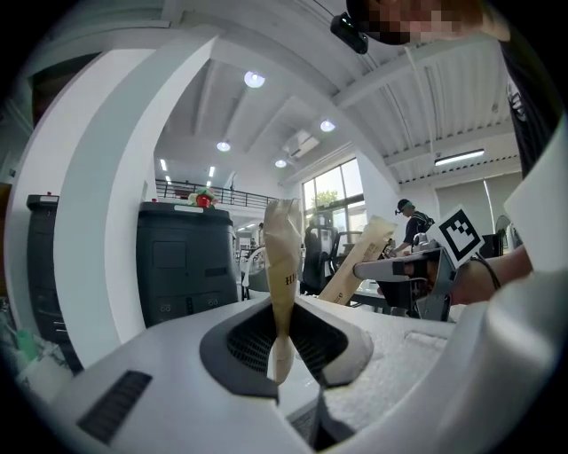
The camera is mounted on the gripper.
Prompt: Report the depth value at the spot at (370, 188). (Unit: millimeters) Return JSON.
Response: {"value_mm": 4297}

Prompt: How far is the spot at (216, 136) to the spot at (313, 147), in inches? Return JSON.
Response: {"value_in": 170.5}

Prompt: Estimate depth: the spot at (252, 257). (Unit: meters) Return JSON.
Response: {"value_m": 0.578}

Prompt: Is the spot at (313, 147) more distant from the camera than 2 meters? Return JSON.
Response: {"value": true}

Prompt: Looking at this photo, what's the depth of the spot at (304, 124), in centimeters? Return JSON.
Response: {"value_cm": 442.5}

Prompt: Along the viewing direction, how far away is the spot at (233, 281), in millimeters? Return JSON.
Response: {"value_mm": 718}

